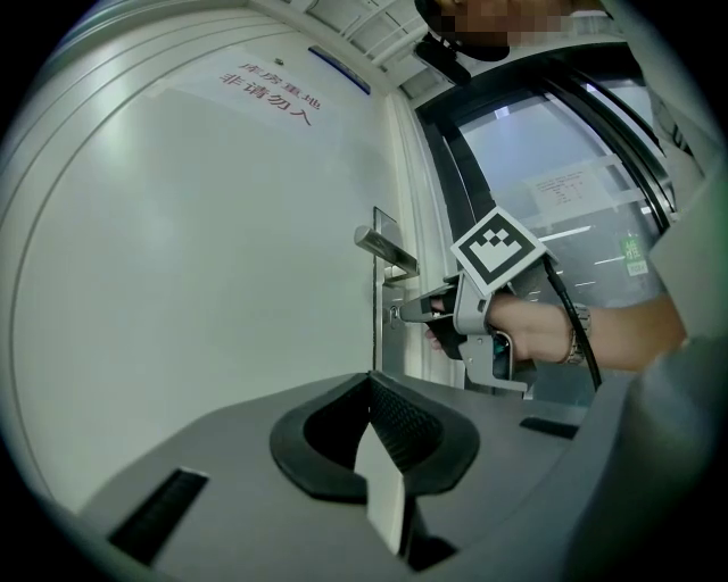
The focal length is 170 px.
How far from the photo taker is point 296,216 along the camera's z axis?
0.633 feet

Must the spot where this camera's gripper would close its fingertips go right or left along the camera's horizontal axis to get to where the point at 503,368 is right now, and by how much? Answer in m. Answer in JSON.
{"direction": "right", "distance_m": 0.122}

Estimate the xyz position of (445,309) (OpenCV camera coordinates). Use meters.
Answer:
(0.092, 0.022, 0.181)

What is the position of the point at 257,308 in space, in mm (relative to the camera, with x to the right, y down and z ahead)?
(-101, 17, 149)

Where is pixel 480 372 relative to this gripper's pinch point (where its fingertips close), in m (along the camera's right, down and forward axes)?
(0.104, 0.025, 0.025)

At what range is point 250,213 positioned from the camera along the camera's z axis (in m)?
0.153

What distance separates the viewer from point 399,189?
0.389 meters

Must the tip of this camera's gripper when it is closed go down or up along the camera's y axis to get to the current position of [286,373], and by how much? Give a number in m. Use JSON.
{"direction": "down", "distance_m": 0.031}

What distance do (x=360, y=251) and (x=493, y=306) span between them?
0.193 meters

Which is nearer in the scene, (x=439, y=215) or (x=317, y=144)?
(x=317, y=144)

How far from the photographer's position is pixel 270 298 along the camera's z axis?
0.159 m

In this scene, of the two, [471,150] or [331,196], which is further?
[471,150]

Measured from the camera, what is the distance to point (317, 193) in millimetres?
221

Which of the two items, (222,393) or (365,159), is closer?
(222,393)

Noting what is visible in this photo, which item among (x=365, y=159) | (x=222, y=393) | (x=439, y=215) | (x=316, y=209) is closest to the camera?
(x=222, y=393)

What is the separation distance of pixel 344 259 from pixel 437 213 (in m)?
0.331

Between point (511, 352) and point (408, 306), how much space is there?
132 millimetres

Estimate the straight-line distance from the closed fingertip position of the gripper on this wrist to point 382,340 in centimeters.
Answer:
15.3

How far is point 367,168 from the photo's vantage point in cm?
31.7

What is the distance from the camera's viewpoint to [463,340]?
0.564 feet

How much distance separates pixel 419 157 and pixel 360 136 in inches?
9.33

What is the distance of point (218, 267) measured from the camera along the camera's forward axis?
12.7 cm

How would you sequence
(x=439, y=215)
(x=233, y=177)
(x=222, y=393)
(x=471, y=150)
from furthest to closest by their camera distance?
(x=471, y=150), (x=439, y=215), (x=233, y=177), (x=222, y=393)

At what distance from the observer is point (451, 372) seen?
317 millimetres

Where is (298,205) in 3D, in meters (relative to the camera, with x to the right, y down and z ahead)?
(-0.082, -0.109, 0.197)

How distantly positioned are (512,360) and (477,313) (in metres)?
0.060

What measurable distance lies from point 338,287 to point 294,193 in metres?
0.135
